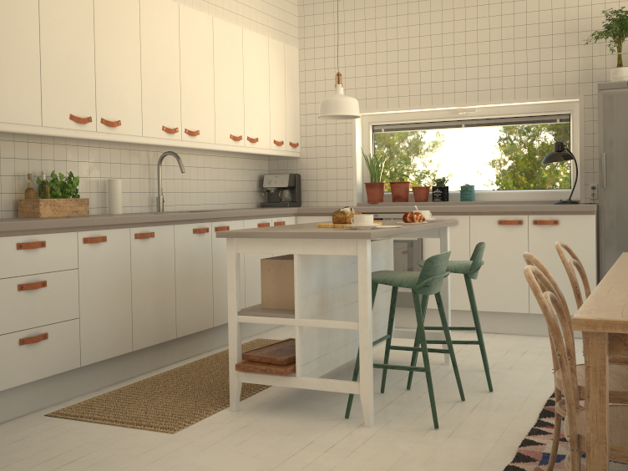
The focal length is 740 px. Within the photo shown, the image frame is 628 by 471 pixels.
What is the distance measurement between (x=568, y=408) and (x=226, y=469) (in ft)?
4.81

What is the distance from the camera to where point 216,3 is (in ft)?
17.5

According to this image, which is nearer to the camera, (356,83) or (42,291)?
(42,291)

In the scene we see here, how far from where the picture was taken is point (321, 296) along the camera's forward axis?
365cm

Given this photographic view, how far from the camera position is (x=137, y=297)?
4.25 m

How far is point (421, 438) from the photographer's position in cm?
313

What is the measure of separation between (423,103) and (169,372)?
3.04 metres

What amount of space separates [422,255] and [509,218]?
706 millimetres

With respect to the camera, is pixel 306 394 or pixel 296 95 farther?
pixel 296 95

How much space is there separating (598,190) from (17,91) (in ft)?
13.2

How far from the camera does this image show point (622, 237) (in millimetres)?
4931

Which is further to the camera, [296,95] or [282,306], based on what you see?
[296,95]

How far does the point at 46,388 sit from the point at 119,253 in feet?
2.62

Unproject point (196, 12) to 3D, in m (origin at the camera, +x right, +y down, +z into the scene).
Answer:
(-0.81, -1.55, 5.11)

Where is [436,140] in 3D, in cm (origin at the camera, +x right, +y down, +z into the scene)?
(103, -80, 618)

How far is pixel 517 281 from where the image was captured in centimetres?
522

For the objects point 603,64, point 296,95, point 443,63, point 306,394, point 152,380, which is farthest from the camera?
point 296,95

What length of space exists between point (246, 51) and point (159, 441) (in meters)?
3.41

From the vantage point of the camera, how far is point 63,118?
4.02 m

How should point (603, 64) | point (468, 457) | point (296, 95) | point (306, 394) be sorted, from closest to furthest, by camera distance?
point (468, 457), point (306, 394), point (603, 64), point (296, 95)

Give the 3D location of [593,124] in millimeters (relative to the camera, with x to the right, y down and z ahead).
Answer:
(2092, -828, 5452)

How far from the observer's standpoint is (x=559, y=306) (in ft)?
6.73

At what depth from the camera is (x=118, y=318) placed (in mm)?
4109
